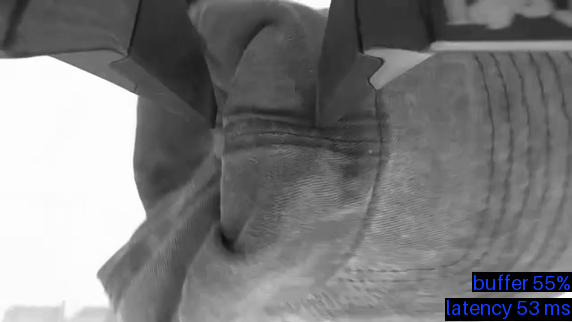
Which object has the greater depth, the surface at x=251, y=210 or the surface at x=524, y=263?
the surface at x=524, y=263

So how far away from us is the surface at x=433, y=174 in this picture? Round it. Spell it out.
eleven centimetres

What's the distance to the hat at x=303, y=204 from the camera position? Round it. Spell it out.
nine centimetres

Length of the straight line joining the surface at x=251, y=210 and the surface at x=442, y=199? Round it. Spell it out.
seven centimetres

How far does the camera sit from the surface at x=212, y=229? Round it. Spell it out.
ten centimetres

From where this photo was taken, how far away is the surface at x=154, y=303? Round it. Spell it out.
ten centimetres

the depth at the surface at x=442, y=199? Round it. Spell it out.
eleven centimetres

